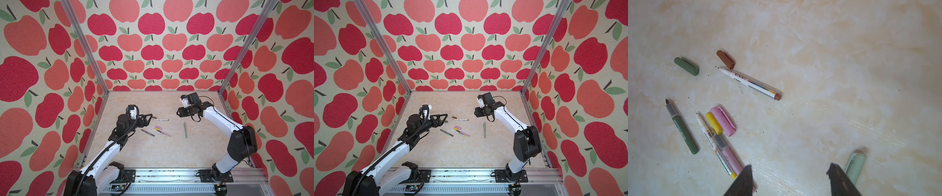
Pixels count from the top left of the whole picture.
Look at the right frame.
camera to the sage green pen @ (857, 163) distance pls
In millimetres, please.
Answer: 211 millimetres
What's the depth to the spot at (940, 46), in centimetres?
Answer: 18.7 centimetres
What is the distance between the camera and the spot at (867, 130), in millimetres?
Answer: 213 millimetres
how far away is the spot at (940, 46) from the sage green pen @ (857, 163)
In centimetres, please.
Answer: 18.1 centimetres
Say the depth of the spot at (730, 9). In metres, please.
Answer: 0.288 metres
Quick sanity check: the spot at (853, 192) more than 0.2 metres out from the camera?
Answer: No
